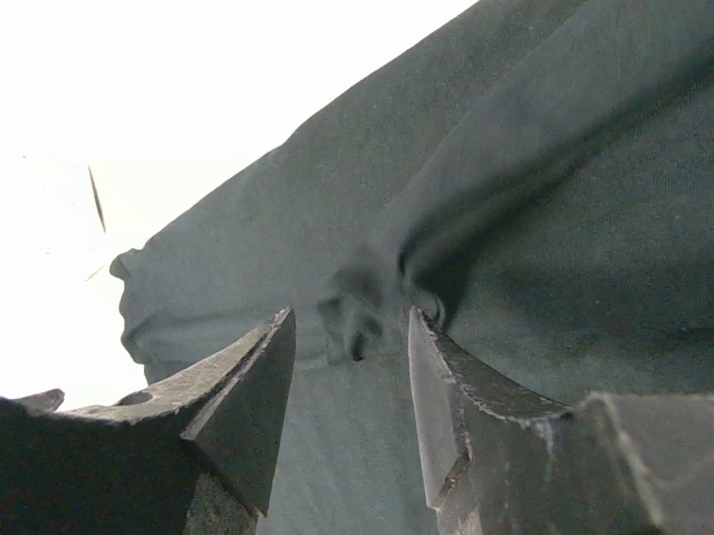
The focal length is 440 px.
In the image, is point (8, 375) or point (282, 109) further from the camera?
point (8, 375)

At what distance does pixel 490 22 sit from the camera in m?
0.153

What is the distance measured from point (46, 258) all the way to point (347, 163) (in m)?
0.726

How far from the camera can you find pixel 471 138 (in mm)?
159

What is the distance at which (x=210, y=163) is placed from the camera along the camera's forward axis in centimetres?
34.8

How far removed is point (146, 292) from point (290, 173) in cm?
32.0

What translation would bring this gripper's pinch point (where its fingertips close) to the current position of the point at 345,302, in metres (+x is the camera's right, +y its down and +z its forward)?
(-0.006, 0.001, 0.084)

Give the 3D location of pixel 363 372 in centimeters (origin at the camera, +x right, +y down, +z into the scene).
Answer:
(-0.2, 6.2, 25.3)

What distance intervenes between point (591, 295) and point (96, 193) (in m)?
0.654

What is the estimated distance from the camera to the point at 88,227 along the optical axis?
0.627 m

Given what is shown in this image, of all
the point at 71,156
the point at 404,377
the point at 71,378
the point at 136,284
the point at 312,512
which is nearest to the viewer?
the point at 404,377

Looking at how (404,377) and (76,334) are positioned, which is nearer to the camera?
(404,377)

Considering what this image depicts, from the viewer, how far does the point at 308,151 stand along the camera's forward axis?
235 millimetres

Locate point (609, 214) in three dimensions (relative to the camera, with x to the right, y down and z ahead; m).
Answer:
(0.077, -0.016, 0.138)

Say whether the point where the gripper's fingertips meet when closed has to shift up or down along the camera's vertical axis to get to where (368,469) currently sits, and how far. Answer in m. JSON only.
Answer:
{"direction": "down", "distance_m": 0.105}

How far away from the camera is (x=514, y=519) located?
0.051 m

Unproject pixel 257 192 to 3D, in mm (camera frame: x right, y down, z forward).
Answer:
(-71, -48, 285)

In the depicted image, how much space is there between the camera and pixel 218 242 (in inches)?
13.64

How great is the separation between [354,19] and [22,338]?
86.0cm

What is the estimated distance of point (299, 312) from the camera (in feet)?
0.935

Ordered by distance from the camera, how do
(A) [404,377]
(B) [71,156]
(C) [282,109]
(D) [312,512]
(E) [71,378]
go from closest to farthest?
1. (A) [404,377]
2. (C) [282,109]
3. (D) [312,512]
4. (B) [71,156]
5. (E) [71,378]

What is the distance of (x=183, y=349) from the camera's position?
44.4cm

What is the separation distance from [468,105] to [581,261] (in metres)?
0.072

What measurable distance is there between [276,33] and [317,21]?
1.54 inches

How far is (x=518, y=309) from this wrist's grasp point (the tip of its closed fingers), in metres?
0.065

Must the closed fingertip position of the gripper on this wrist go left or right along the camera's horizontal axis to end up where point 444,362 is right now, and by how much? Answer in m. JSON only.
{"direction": "right", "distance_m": 0.023}

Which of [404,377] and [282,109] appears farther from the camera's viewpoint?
[282,109]
